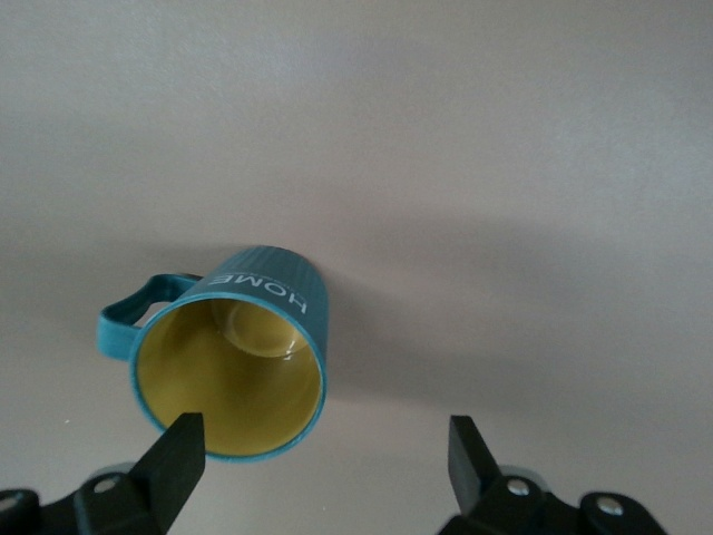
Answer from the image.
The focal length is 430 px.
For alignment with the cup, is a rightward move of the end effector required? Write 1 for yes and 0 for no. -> 0
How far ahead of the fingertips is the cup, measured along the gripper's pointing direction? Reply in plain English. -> Around 4 in forward.
